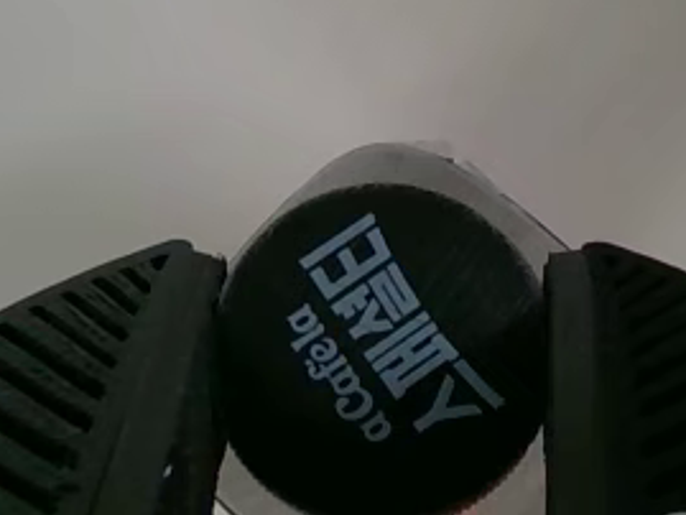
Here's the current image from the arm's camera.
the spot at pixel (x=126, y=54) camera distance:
13.7 inches
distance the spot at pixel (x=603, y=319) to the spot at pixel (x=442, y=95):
9.1 inches
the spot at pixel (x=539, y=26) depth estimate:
13.0 inches
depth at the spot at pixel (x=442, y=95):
13.0 inches
